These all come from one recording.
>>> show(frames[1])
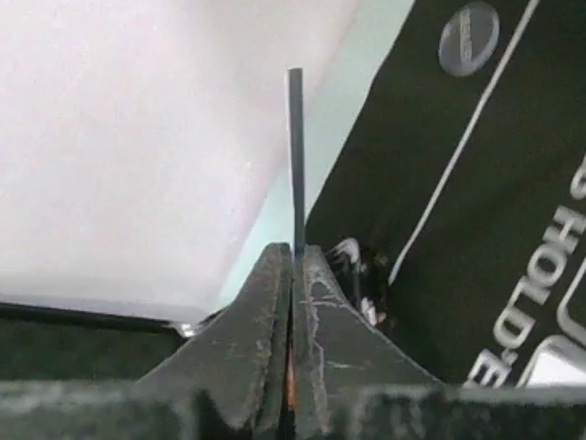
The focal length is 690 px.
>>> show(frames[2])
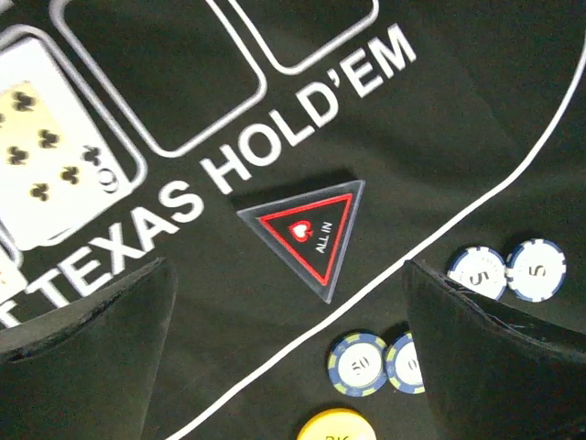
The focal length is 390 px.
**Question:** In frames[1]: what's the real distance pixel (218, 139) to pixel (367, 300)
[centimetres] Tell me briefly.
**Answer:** About 22.8 centimetres.

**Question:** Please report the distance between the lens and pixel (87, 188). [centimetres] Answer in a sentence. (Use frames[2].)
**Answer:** The camera is 20.3 centimetres from pixel (87, 188).

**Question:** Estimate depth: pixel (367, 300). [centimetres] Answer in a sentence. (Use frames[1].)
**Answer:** The camera is 45.1 centimetres from pixel (367, 300).

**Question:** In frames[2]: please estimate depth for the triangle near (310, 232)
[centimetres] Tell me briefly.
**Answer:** Approximately 21.7 centimetres.

